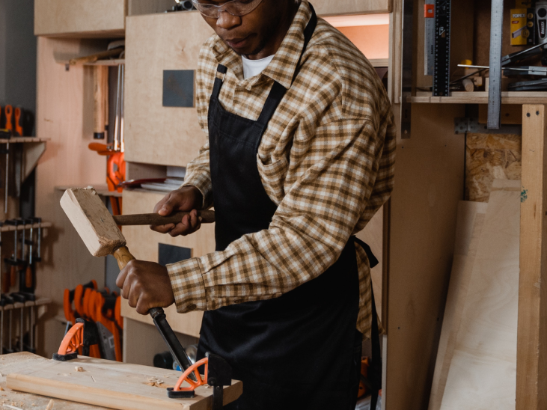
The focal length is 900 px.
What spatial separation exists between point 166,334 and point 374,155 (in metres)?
0.54

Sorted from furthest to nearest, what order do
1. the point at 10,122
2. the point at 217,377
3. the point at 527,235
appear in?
1. the point at 10,122
2. the point at 527,235
3. the point at 217,377

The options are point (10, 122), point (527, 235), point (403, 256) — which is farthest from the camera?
point (10, 122)

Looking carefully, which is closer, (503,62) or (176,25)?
(503,62)

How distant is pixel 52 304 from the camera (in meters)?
3.95

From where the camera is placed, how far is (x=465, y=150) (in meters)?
2.97

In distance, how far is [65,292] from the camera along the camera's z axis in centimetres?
384

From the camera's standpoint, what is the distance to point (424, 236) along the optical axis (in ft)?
9.28

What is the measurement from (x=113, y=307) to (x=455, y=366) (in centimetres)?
153

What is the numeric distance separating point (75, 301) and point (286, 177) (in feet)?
7.31

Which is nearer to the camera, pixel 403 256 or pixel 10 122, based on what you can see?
pixel 403 256

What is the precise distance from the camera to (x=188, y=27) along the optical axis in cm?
310

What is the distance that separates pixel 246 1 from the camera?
173cm

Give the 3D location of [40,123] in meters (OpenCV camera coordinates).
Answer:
(-1.03, -0.36, 3.88)

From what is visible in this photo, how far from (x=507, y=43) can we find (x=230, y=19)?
4.33ft

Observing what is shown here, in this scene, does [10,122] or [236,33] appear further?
[10,122]

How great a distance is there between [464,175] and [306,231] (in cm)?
139

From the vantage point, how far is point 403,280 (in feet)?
9.03

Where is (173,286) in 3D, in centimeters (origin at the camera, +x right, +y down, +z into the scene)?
(-18, 15, 162)

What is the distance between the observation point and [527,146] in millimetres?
2297

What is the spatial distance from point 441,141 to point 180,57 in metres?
0.95

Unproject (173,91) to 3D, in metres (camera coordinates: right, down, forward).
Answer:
(-0.36, -0.41, 3.18)

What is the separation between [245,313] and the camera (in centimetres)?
195
